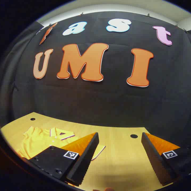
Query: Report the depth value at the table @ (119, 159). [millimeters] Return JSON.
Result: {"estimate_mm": 316}
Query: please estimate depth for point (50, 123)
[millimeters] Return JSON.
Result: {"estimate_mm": 648}
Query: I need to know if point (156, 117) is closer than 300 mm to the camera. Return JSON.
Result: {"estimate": false}
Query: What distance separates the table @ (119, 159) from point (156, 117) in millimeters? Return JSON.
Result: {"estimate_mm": 468}
